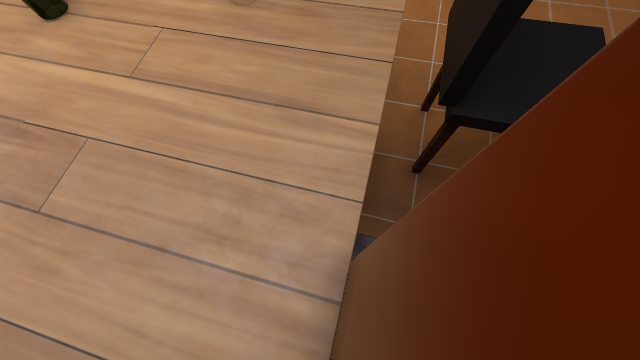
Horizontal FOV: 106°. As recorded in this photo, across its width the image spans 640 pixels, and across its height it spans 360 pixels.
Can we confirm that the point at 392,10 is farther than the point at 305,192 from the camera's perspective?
Yes

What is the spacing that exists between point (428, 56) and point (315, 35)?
122.3 centimetres

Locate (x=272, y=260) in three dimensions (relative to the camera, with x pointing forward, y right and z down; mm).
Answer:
(316, -62, 104)

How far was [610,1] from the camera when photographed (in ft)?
4.872

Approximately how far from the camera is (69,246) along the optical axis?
1.109ft

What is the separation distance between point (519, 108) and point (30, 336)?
42.66 inches

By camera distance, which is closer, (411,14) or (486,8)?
(486,8)

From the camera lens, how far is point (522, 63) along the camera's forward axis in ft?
2.482

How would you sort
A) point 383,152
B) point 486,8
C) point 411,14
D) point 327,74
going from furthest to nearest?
point 411,14
point 383,152
point 486,8
point 327,74

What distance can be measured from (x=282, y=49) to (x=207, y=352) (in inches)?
18.71

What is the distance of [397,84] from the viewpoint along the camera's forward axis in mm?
1348

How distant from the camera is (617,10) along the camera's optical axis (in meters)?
1.456

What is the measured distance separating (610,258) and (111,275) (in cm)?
44.0

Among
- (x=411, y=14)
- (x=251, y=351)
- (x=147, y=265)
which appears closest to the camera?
(x=251, y=351)

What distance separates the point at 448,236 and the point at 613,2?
250.8 cm

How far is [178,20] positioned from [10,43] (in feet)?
1.139

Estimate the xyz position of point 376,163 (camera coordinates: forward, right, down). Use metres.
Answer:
(1.184, 0.274, -0.080)

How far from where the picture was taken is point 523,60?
2.495 feet

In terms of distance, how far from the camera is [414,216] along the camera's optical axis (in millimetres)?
82

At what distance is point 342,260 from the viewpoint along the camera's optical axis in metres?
0.312

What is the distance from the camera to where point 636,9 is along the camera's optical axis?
57.09 inches

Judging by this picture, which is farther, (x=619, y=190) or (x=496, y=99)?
(x=496, y=99)

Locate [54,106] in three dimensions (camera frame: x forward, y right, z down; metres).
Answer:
(0.431, -0.468, -0.130)
